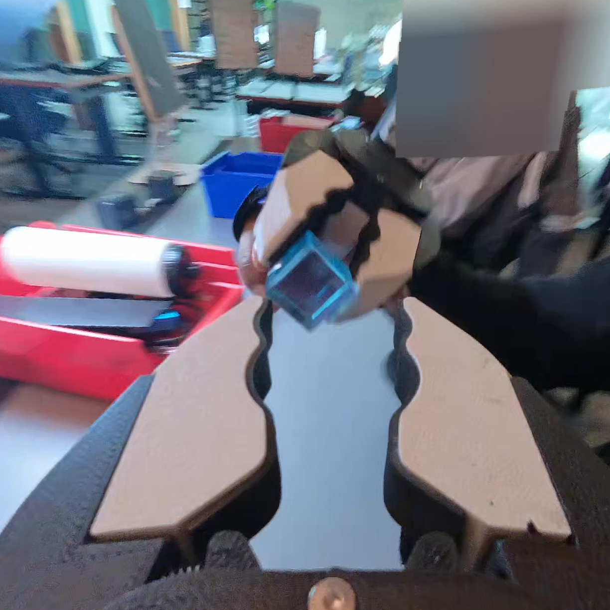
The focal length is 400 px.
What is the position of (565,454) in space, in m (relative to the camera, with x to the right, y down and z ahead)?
(0.048, 0.028, 0.069)

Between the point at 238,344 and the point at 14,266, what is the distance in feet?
1.737

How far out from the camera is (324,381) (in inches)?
18.76

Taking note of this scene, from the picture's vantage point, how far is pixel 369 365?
1.653 feet

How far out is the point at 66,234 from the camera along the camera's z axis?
1.719 feet

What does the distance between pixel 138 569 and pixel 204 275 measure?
1.735ft

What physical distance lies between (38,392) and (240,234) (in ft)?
1.183

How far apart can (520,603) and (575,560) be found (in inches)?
0.57

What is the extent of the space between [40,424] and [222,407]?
0.432 metres

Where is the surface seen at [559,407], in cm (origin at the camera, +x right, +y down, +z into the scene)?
(35.3, 14.4, 52.2)

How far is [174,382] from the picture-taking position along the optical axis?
9.1 centimetres

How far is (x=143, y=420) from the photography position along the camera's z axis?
82mm

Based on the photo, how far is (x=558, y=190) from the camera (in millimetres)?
923

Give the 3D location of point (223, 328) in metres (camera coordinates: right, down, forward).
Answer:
(-0.022, 0.007, 0.110)

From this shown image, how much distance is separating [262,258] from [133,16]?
1138 millimetres

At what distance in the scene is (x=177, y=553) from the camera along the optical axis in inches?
2.44

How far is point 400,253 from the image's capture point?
0.194 meters

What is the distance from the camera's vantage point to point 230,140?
1.676m
